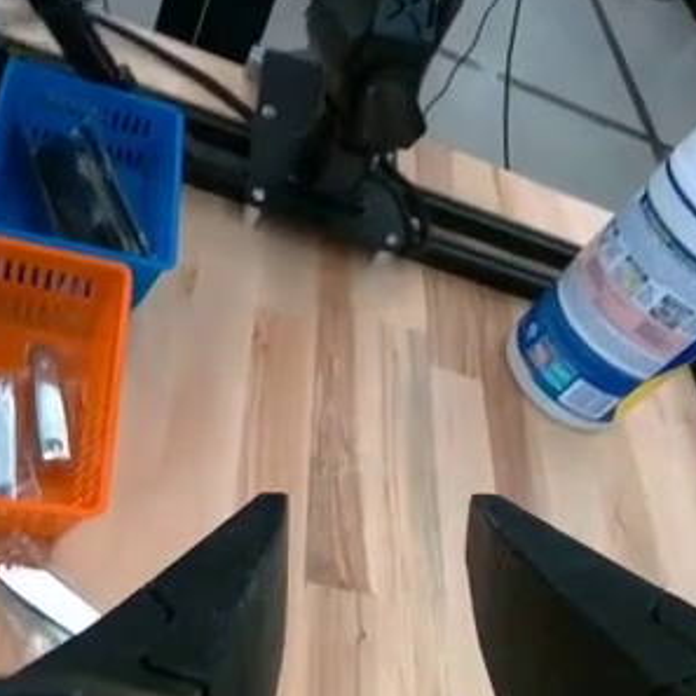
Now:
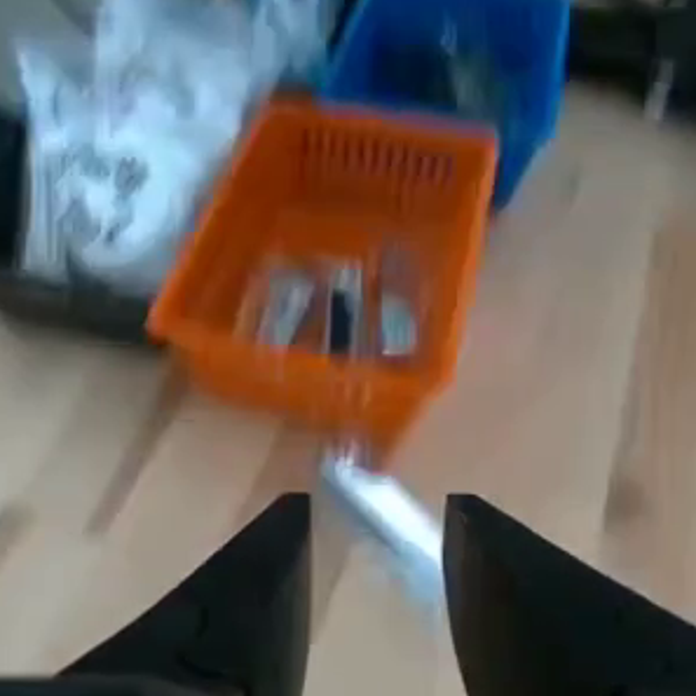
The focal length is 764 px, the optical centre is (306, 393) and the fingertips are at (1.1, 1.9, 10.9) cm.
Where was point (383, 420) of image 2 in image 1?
[50, 524]
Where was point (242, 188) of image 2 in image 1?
out of view
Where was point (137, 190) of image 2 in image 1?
out of view
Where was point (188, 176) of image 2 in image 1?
out of view
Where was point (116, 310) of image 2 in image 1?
out of view
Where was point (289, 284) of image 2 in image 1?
out of view
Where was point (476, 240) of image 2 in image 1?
[120, 355]
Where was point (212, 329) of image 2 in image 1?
out of view
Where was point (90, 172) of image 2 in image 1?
out of view
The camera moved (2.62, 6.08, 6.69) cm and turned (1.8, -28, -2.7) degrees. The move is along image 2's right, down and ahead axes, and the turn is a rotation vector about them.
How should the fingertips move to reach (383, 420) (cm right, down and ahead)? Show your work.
Same point in image 1: (50, 524)
Lens distortion: small
With the camera's turn undone = (50, 524) rotated by (-1.8, 28, 2.7) degrees = (427, 540)
Parallax in y = 540 - 420 = 120 px
Pixels from centre = 540 - 393 = 147 px
Depth = (focal length * move down - pixels from centre * move ahead) / parallax = (764 * 6.08 - 147 * 6.69) / 120 = (4645.12 - 983.43) / 120 = 3661.69 / 120 = 30.5 cm
Right of the camera = (x - centre x) * depth / focal length = (383 - 306) * 30.5 / 764 = 3.1 cm
Down from the camera = (y - centre y) * depth / focal length = (420 - 393) * 30.5 / 764 = 1.1 cm
Offset = (right, down, depth) - fingertips = (3.1, 1.1, 30.5) - (1.1, 1.9, 10.9) = (2.0, -0.8, 19.6) cm
Between the fingers? no
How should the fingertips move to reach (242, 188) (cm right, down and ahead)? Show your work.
Same point in image 1: out of view, so can't triangulate
Depth by eye ~ 34.3 cm
Right of the camera = (x - centre x) * depth / focal length = (242 - 306) * 34.3 / 764 = -2.9 cm
Down from the camera = (y - centre y) * depth / focal length = (188 - 393) * 34.3 / 764 = -9.2 cm
Offset = (right, down, depth) - fingertips = (-2.9, -9.2, 34.3) - (1.1, 1.9, 10.9) = (-4.0, -11.1, 23.4) cm
Between the fingers? no
